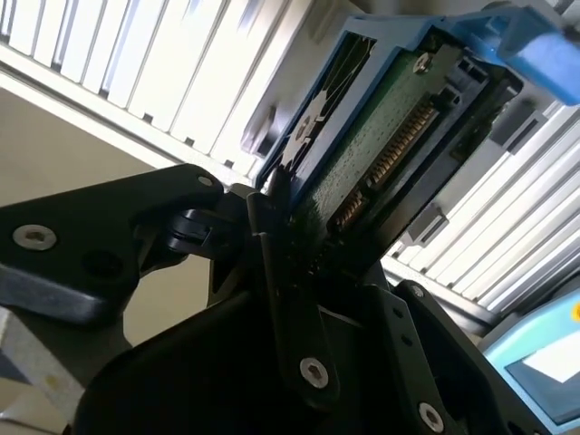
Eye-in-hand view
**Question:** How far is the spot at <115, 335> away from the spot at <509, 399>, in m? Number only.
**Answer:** 0.095

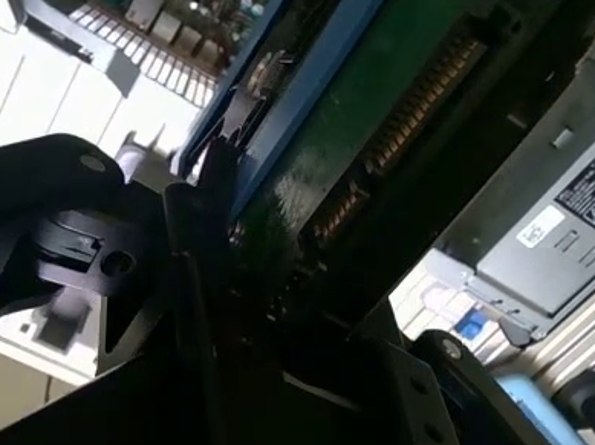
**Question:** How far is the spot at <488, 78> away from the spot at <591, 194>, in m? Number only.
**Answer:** 0.293

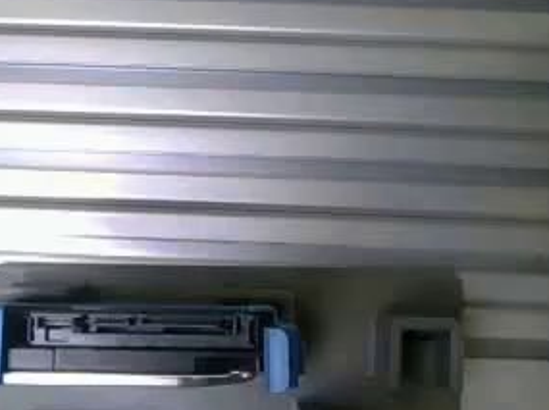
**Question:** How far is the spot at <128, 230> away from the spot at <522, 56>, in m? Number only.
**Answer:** 0.199

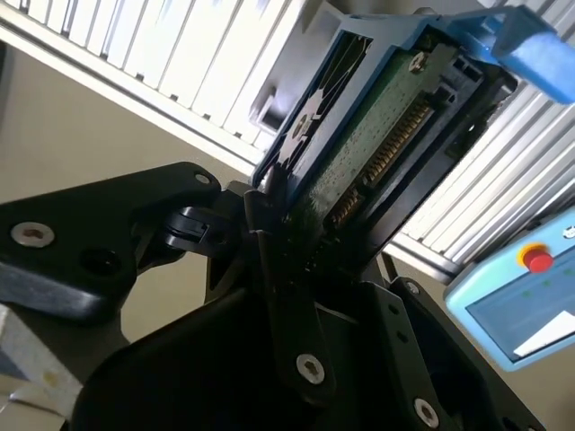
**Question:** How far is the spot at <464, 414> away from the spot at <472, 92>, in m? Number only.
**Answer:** 0.082

